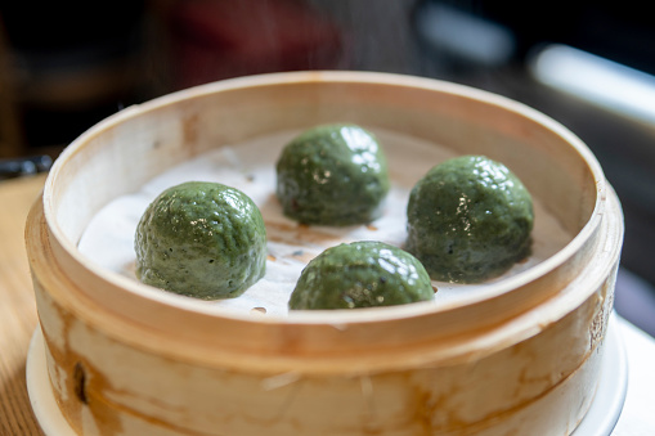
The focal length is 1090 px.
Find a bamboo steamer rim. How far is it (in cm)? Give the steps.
Position in the image: (317, 318)
Edges: (46, 221), (602, 190)
Apparent size = sqrt((602 - 46)**2 + (221 - 190)**2) = 557 px
Real size ~ 18.7 cm
Distance from the camera = focal length * real size / apparent size = 1090 * 18.7 / 557 = 36.6 cm
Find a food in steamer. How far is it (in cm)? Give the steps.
Position in the image: (360, 278)
Edges: (296, 284), (426, 273)
Apparent size = sqrt((426 - 296)**2 + (284 - 273)**2) = 130 px
Real size ~ 4.6 cm
Distance from the camera = focal length * real size / apparent size = 1090 * 4.6 / 130 = 38.6 cm
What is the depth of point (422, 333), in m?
0.344
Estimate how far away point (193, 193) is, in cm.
43.5
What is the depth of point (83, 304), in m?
0.369
